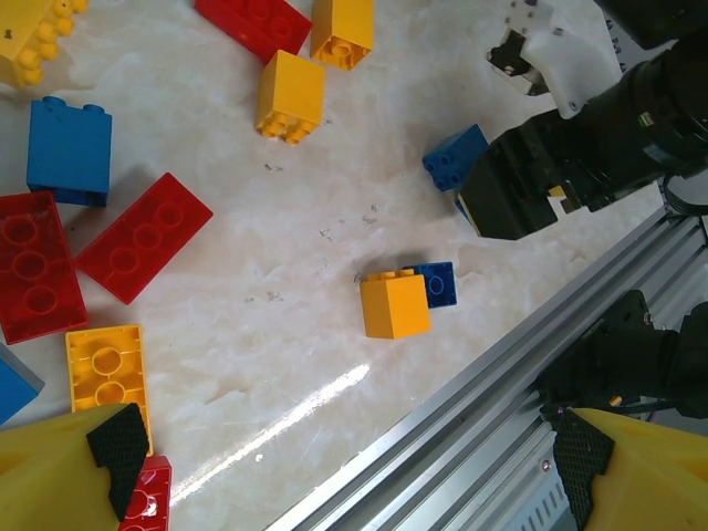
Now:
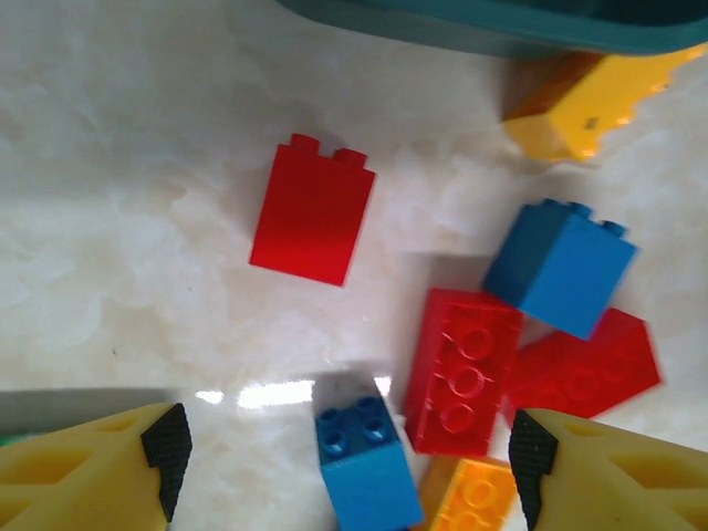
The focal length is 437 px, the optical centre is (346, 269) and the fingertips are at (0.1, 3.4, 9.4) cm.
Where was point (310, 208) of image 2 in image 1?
out of view
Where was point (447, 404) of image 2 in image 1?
[23, 291]
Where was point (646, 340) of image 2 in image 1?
[181, 185]
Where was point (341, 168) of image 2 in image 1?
out of view
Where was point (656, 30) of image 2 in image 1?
out of view
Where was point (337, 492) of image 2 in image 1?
out of view
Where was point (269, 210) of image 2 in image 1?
out of view
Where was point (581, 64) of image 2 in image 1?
out of view
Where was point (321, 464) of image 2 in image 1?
out of view
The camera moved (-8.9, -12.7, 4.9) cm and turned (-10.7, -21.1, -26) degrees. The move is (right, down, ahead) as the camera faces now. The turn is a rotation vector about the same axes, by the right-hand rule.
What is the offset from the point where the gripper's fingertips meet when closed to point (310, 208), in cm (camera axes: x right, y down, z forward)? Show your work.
In image 1: out of view, so can't triangulate
Depth ≈ 13.5 cm
Right of the camera = (x - centre x) × depth / focal length = (310 - 346) × 13.5 / 437 = -1.1 cm
Down from the camera = (y - centre y) × depth / focal length = (208 - 269) × 13.5 / 437 = -1.9 cm
From the fingertips = (right, down, depth) - fingertips = (-1.1, -1.9, 13.5) - (0.1, 3.4, 9.4) = (-1.2, -5.3, 4.1) cm
Between the fingers? no
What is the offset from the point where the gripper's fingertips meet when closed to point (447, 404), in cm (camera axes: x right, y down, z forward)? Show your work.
In image 1: (23, 291)
Lens distortion: small
Corrected for the turn = (23, 291) rotated by (10.7, 21.1, 26) degrees = (251, 122)
Shift in y = 122 - 404 = -282 px
Pixels from centre = 122 - 269 = -147 px
Depth = (focal length × move down - pixels from centre × move ahead) / shift = (437 × (-12.7) - (-147) × 4.9) / (-282) = (-5549.9 - (-720.3)) / (-282) = -4829.6 / (-282) = 17.1 cm
Right of the camera = (x - centre x) × depth / focal length = (447 - 346) × 17.1 / 437 = 4.0 cm
Down from the camera = (y - centre y) × depth / focal length = (404 - 269) × 17.1 / 437 = 5.3 cm
From the fingertips = (right, down, depth) - fingertips = (4.0, 5.3, 17.1) - (0.1, 3.4, 9.4) = (3.9, 1.9, 7.7) cm
Between the fingers? no
